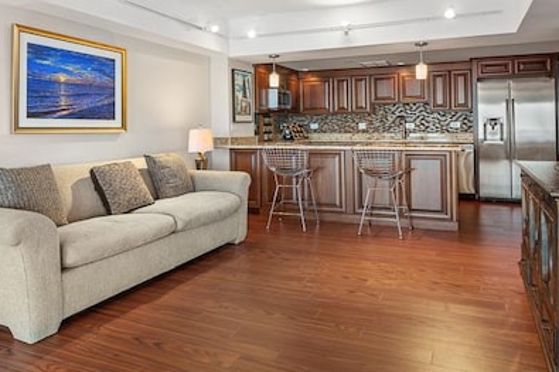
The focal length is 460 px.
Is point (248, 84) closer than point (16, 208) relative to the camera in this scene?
No

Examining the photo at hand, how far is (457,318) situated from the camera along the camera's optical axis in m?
2.79

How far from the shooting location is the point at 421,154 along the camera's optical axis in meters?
5.08

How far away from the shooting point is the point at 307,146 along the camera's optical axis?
5.55 metres

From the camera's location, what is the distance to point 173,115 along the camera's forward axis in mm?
5275

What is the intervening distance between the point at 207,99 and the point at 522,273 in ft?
13.6

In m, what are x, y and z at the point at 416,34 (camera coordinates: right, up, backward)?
(1.47, 1.63, -4.89)

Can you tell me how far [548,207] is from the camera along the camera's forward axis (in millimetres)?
2153

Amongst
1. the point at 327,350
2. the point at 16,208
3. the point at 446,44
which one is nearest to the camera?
the point at 327,350

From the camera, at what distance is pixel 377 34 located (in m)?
5.06

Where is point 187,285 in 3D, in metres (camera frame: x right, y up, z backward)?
(-0.66, -0.70, -3.39)

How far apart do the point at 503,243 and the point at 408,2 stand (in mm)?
2625

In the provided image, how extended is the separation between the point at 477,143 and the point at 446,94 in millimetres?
917

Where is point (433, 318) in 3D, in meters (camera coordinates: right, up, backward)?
(0.88, -0.75, -2.79)

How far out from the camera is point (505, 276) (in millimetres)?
3529

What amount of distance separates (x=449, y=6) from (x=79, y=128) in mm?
3812

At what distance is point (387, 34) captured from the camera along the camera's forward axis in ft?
16.4

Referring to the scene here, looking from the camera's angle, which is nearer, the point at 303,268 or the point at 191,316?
the point at 191,316

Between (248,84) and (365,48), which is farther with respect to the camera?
(248,84)

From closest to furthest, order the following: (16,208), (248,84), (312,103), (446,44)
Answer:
1. (16,208)
2. (446,44)
3. (248,84)
4. (312,103)

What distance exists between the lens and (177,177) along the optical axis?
4375mm

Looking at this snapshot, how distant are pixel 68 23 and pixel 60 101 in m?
0.69

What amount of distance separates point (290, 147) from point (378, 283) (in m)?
2.37
